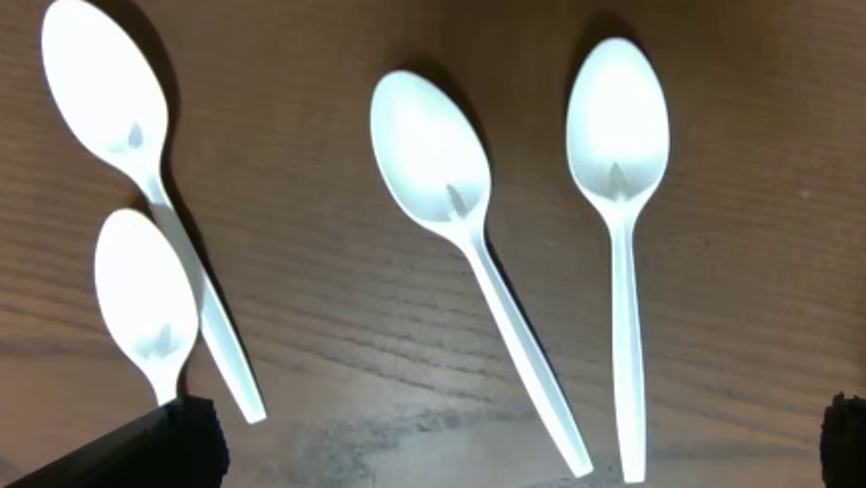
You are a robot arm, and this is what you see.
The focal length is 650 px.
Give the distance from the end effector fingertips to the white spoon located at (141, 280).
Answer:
Approx. 0.196 meters
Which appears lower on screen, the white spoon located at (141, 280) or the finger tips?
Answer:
The finger tips
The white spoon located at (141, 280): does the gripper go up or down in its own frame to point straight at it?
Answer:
Down
